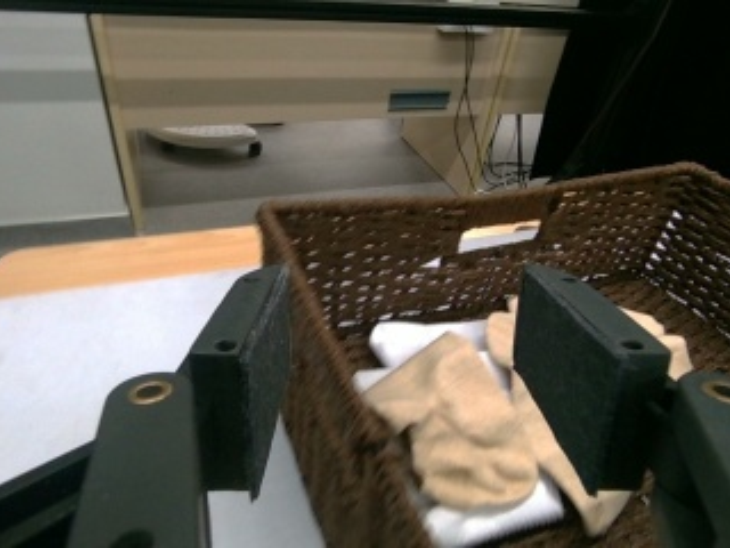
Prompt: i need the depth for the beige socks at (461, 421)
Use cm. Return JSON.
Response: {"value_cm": 28.3}

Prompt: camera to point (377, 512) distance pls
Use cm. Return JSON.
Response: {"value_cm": 18.8}

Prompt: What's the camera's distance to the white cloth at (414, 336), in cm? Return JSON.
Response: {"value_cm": 37.5}

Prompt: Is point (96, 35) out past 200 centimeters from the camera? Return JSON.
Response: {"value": false}

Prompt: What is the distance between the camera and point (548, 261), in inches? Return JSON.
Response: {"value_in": 16.7}

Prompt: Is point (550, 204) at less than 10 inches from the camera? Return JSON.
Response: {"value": false}

